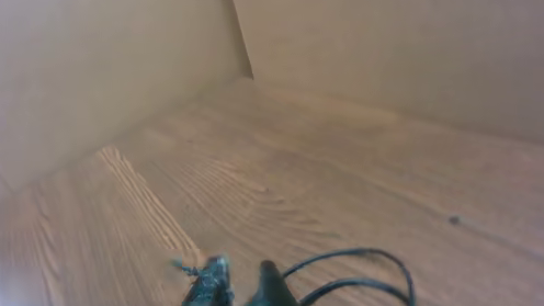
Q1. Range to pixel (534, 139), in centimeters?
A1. 44.1

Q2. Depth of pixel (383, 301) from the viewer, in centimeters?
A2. 31.6

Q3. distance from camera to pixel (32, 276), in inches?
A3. 18.3

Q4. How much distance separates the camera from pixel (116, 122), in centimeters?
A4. 80.0

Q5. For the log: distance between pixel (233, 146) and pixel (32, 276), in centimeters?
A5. 35.5

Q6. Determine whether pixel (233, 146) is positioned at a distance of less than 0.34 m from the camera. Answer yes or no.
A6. No

